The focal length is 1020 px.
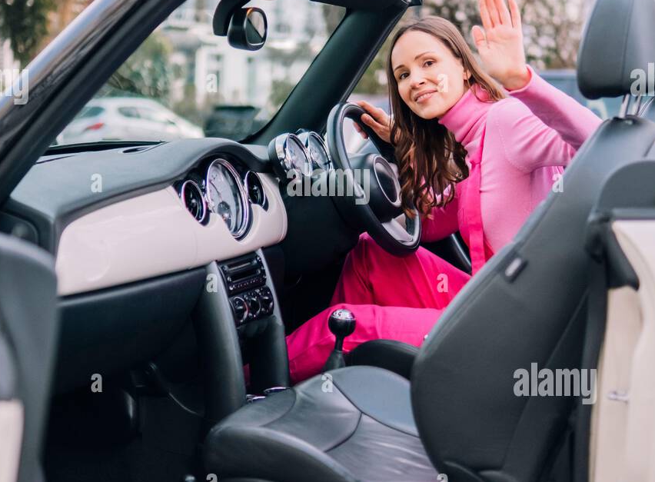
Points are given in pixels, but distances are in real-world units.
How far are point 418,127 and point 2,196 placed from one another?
4.93 feet

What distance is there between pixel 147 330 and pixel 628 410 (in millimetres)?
1260

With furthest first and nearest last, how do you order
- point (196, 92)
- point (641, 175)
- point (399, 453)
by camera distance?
1. point (196, 92)
2. point (399, 453)
3. point (641, 175)

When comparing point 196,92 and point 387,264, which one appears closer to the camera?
point 387,264

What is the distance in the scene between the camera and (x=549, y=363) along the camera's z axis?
6.07ft

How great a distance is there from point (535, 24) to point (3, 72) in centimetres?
1552

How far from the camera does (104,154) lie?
2.57 meters

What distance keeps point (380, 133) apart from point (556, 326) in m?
1.55

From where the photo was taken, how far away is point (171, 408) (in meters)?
2.68

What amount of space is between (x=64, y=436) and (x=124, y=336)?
467 mm

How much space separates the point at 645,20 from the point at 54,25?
2732 cm

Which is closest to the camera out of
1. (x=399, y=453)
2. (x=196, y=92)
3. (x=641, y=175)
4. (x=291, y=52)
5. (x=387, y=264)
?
(x=641, y=175)

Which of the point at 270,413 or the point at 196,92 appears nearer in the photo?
the point at 270,413

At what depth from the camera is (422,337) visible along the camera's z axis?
286 cm

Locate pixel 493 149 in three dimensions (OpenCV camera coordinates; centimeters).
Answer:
(43, -24, 262)

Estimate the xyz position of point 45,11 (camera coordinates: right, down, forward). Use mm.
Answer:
(-7495, -6094, 27010)

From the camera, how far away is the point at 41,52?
1970 mm

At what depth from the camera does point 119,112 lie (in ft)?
34.1

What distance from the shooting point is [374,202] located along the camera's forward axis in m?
3.09

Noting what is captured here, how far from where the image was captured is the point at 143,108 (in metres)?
14.0

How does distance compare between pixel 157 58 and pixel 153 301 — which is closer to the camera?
pixel 153 301

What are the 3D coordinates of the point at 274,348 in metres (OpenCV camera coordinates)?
(-0.15, 0.30, 2.85)

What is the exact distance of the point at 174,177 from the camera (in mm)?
2541
